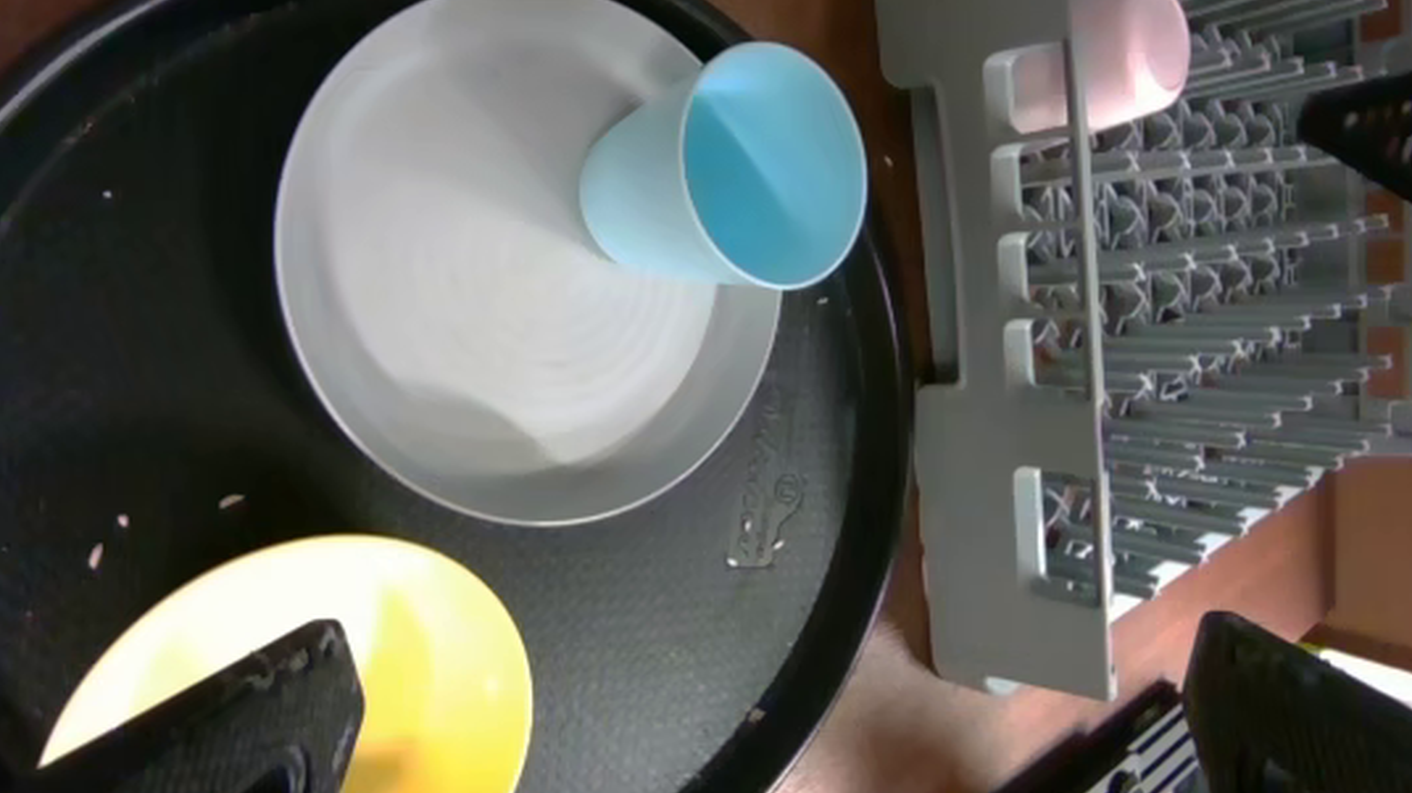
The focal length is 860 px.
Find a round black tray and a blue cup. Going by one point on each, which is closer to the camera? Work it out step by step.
Round black tray: pixel (125, 399), depth ≈ 23.9 cm
Blue cup: pixel (720, 183), depth ≈ 33.5 cm
Compare the depths: 23.9 < 33.5
Closer to the camera: round black tray
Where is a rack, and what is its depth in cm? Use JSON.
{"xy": [1160, 304], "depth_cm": 58.2}
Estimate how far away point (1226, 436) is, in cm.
48.7
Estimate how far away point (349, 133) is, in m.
0.266
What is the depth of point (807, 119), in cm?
29.6
